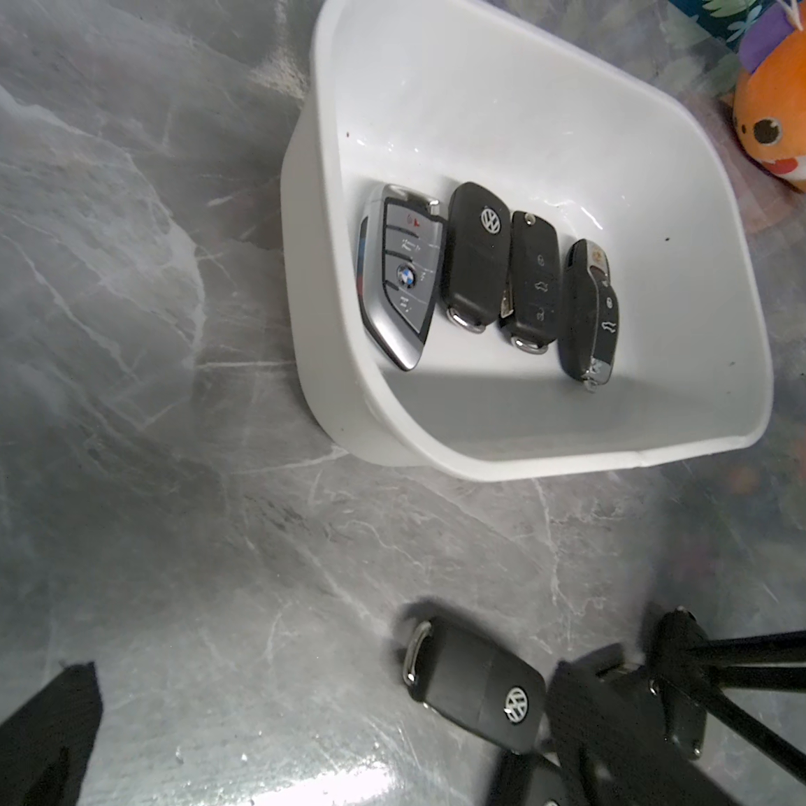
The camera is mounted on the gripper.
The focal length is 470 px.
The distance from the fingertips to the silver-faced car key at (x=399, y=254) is 16cm.
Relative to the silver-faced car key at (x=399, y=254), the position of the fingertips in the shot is lower.
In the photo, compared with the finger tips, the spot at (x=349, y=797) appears lower.
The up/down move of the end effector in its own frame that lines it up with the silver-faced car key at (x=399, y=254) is 6cm up.
